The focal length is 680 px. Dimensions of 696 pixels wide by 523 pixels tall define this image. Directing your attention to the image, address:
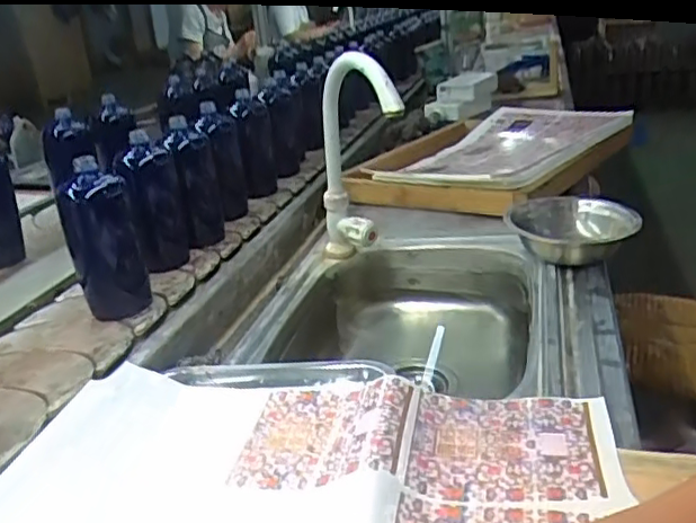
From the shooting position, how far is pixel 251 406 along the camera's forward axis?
2.137 feet

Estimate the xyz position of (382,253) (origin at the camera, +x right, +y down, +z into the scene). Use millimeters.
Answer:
(52, -13, 1020)

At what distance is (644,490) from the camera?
49.2 cm

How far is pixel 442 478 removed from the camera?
0.521 meters

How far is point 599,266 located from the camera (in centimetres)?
83.7

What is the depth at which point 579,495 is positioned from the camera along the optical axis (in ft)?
1.592

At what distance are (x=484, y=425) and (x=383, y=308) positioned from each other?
0.393 m

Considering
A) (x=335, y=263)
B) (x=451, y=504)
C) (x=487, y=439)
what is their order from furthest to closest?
(x=335, y=263)
(x=487, y=439)
(x=451, y=504)

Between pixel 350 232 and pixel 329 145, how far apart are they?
0.136 meters

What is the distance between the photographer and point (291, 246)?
1.132 m

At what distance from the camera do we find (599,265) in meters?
0.841

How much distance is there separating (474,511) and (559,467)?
0.077 meters

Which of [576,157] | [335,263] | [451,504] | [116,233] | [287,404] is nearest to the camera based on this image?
[451,504]

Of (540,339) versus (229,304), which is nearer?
(540,339)

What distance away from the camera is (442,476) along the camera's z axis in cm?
52.4

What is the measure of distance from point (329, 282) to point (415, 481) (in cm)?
50.9

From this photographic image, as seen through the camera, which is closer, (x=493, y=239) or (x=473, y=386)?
(x=473, y=386)

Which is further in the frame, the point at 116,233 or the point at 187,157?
the point at 187,157

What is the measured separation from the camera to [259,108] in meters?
1.299

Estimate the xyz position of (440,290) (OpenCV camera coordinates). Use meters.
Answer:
(0.143, 0.044, 1.041)

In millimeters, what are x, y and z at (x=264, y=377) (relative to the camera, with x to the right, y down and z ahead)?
(-82, 112, 660)

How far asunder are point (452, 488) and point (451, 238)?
58.9cm

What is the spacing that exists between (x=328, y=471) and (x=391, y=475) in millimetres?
55
